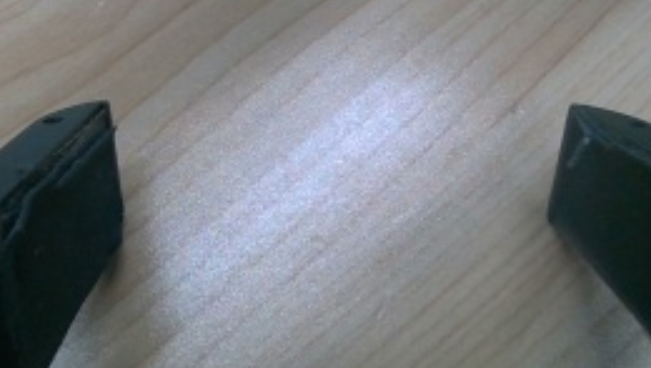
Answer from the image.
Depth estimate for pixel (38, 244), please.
2.6 inches
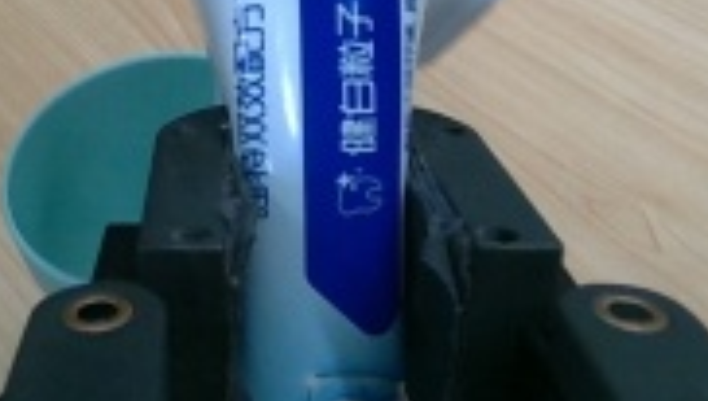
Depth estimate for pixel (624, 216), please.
13.4 inches
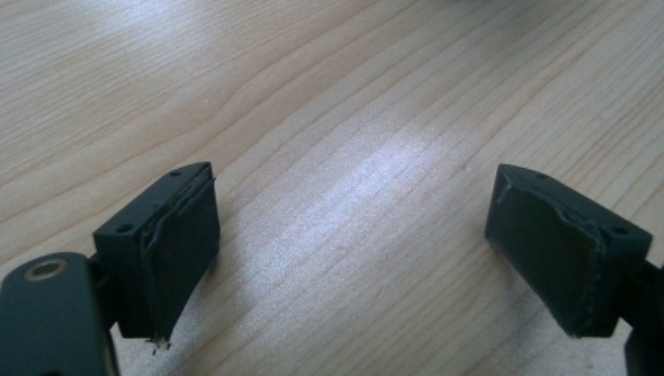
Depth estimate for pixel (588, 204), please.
2.5 inches
